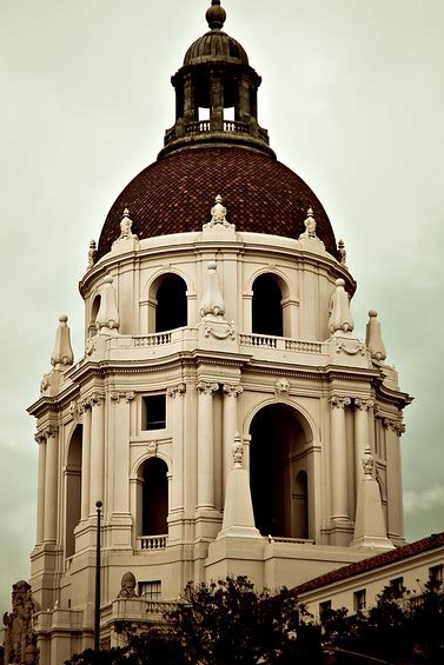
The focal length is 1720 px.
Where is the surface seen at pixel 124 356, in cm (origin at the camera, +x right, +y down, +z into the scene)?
(-435, 105, 7647)

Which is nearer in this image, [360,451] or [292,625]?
[292,625]

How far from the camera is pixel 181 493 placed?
73346 millimetres

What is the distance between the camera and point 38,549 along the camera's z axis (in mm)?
79736

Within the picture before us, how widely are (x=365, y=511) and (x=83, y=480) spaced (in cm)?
1269

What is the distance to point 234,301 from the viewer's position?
77.9 metres

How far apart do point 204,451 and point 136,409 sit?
4388 mm

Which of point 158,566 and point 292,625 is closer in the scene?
point 292,625

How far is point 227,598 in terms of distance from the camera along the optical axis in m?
57.4

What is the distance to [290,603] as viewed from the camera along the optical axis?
57.9m

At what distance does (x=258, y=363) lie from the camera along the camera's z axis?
7576 cm

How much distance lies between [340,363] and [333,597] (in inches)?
608

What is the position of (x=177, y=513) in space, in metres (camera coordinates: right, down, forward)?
(-1.90, 7.71, 73.15)

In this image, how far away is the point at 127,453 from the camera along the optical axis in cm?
7496

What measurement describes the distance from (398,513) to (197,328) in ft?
43.1

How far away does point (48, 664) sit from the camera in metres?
71.6

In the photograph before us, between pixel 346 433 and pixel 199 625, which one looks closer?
pixel 199 625

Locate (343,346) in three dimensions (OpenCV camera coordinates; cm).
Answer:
(546, 64, 7747)

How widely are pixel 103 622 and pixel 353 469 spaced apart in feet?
43.3

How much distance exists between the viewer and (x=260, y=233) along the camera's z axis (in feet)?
262

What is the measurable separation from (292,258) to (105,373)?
34.6 feet
